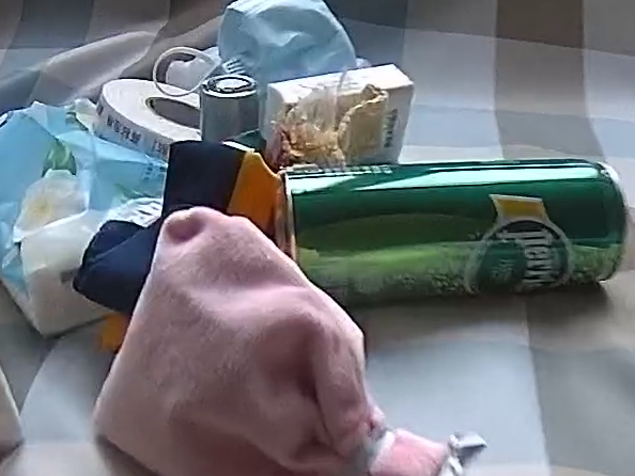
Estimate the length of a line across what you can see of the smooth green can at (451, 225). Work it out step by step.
Physical span ≈ 5.3 cm
Edges: (449, 162), (455, 294)
Span in the image = √((455 − 449)² + (294 − 162)²) = 132 px
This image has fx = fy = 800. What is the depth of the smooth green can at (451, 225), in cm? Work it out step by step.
Distance from the camera = focal length × physical span / span in the image = 800 × 5.3 / 132 = 32.1 cm
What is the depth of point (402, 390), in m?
0.288
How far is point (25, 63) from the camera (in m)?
0.517
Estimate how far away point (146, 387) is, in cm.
22.4
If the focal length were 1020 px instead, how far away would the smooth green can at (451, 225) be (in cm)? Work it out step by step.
Distance from the camera = focal length × physical span / span in the image = 1020 × 5.3 / 132 = 41.0 cm
